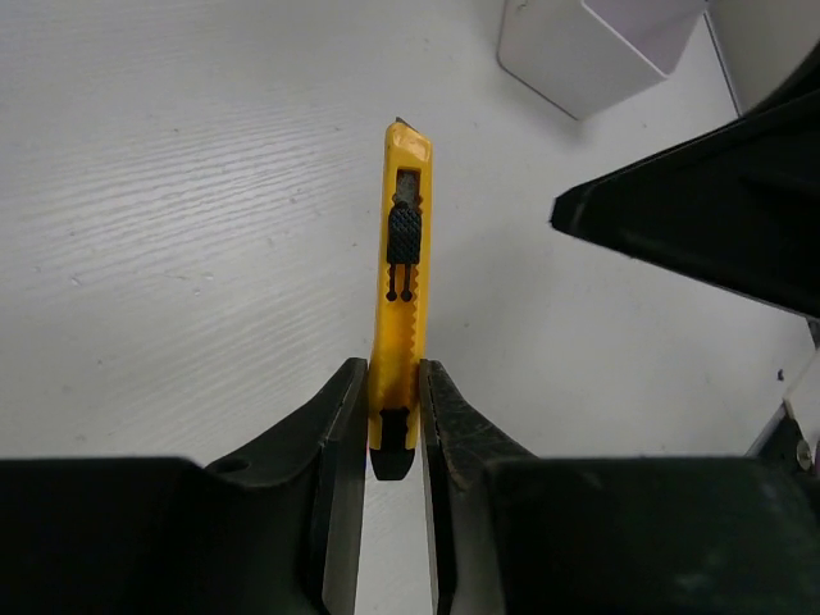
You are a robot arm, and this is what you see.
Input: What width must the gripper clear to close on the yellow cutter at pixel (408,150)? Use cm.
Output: ~1.4 cm
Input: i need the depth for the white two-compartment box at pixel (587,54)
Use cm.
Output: ~31.4 cm
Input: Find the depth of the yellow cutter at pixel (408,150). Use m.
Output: ~0.137 m
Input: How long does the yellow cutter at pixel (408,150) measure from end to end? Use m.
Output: ~0.099 m
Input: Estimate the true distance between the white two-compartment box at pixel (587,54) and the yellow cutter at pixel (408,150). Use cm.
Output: ~24.0 cm
